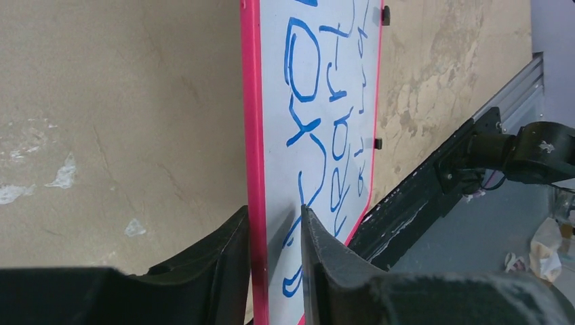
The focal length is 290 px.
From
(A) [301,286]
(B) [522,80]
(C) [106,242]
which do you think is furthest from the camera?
(B) [522,80]

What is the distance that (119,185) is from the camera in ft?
0.819

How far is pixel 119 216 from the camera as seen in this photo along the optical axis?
254 mm

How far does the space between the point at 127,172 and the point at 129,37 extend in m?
0.111

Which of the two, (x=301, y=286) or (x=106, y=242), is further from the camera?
(x=106, y=242)

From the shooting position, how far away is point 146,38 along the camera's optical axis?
0.787 ft

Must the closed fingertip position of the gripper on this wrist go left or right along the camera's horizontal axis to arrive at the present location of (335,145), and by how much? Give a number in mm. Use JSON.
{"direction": "right", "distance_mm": 38}

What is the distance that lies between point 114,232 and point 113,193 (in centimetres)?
3.6

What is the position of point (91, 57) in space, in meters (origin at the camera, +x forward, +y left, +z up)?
(0.223, 0.156, 0.084)

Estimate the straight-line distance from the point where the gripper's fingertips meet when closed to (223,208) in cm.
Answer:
16.9

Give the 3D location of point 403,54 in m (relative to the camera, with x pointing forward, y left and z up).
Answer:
(0.401, -0.154, 0.153)

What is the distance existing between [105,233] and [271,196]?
0.200 m

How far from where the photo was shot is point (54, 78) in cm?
21.4

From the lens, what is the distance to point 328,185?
201 millimetres

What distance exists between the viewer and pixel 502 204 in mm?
635

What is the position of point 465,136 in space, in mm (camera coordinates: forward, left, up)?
(503, -302, 50)

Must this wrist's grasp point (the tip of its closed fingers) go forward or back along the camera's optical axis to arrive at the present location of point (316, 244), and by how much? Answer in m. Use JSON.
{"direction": "back", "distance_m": 0.054}

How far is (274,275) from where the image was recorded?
0.139m

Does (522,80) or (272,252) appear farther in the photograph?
(522,80)

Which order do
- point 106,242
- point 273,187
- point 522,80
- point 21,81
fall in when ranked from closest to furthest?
1. point 273,187
2. point 21,81
3. point 106,242
4. point 522,80

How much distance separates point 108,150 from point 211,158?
0.087 meters

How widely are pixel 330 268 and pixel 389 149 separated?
374 mm

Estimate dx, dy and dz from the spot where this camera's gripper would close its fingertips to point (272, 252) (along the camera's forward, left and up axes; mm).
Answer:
(-13, 1, -17)

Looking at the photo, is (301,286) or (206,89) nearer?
(301,286)

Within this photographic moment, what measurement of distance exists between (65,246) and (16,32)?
16.3 centimetres

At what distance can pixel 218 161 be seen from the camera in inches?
11.49

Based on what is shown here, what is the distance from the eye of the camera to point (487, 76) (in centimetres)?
52.5
